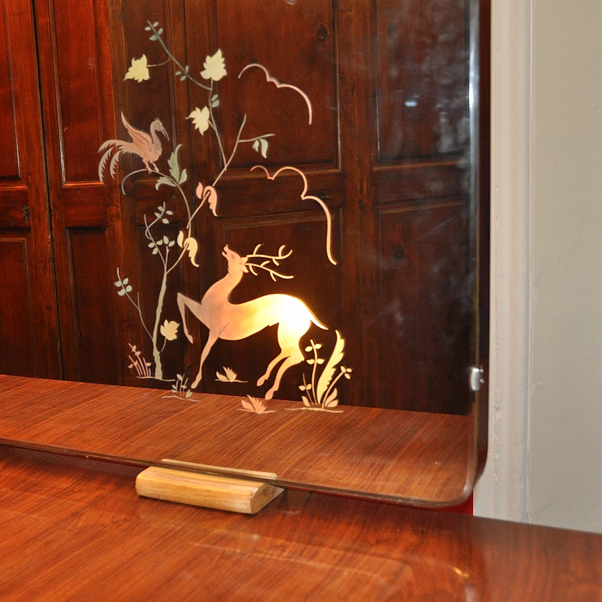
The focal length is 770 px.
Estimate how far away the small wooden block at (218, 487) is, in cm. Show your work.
Edges: (135, 480), (272, 500)
Real span: about 13.7 cm
Span in pixels = sqrt((272 - 135)^2 + (500 - 480)^2) = 138 px
Distance from the camera = focal length * real span / span in pixels = 770 * 13.7 / 138 = 76.4 cm
